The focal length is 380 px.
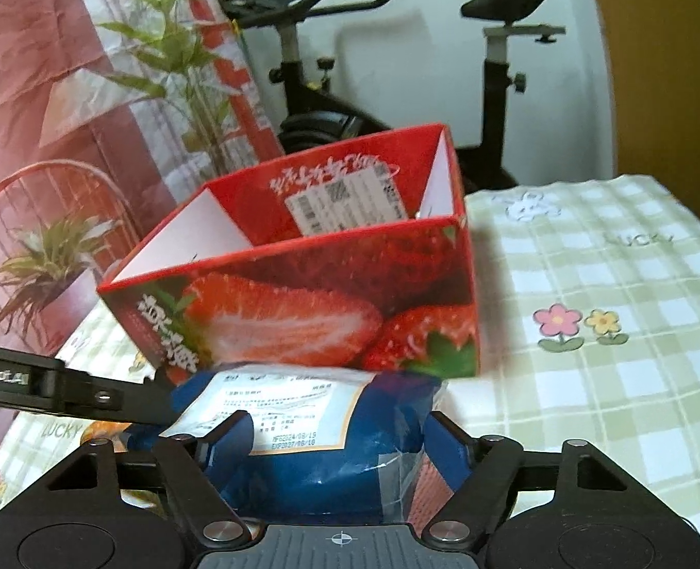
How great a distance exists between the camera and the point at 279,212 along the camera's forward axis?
46.9 centimetres

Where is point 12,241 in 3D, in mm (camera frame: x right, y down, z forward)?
(-603, -100, 491)

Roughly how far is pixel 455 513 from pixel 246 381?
12.9 centimetres

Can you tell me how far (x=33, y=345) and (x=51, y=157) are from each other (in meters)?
0.361

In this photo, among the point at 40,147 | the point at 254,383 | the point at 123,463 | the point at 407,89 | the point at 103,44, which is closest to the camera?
the point at 123,463

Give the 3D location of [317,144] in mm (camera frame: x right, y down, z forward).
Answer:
(-98, -437, 1136)

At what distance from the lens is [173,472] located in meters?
0.069

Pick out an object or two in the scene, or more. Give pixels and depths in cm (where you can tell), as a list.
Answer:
- blue plastic packet [314,462]: 12.4 cm
- exercise bike [500,60]: 76.8 cm
- printed backdrop [20,121]
- red strawberry box [303,297]: 24.8 cm
- green checked cloth [613,287]: 28.9 cm

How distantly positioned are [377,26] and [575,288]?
117.4cm

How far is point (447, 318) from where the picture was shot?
0.774ft

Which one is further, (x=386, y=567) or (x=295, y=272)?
(x=295, y=272)

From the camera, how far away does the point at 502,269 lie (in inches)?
14.07

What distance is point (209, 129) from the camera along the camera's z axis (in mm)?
875

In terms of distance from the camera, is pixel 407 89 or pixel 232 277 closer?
pixel 232 277

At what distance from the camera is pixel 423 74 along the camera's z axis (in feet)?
3.702

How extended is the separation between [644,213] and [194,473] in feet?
1.680

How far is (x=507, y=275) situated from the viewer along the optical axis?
1.139 ft

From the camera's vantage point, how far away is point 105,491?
55 mm
